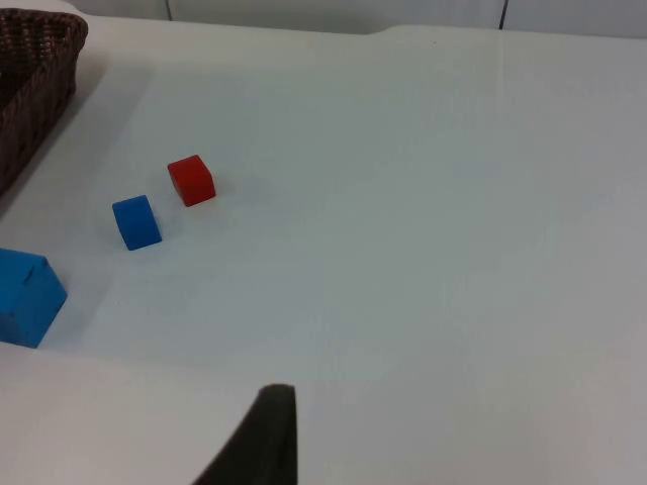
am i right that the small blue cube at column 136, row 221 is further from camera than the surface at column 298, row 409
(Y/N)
Y
